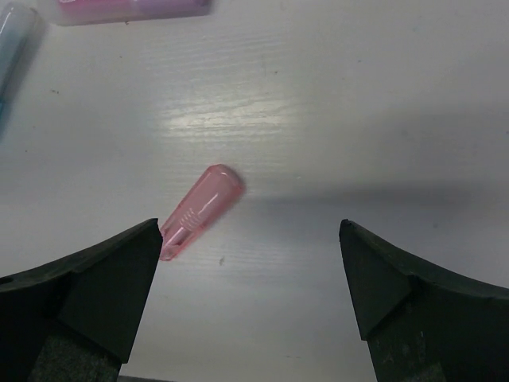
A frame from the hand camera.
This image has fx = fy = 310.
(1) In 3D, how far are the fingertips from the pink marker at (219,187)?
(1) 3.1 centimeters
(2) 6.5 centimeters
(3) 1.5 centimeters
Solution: 2
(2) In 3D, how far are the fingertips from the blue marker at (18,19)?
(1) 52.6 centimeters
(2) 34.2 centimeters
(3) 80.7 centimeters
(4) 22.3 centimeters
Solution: 4
